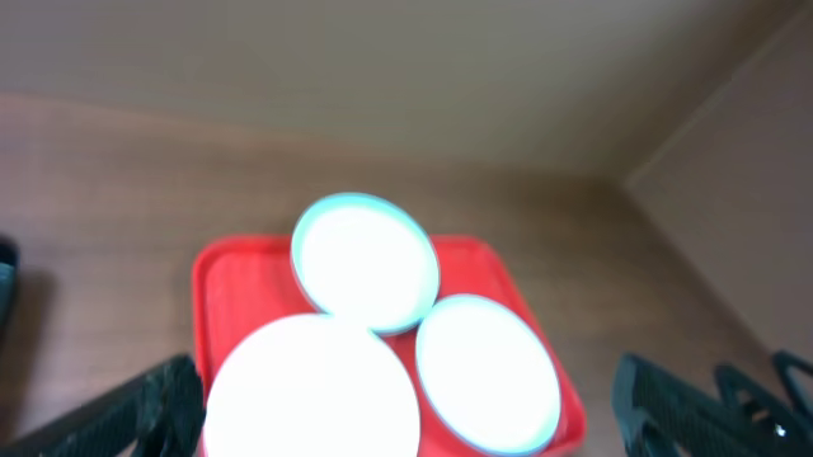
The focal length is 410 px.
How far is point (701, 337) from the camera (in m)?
0.710
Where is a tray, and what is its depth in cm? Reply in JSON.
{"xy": [247, 293], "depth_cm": 42.5}
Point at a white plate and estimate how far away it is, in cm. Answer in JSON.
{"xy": [311, 395], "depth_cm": 38.4}
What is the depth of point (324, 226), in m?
0.500
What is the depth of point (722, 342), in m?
0.726
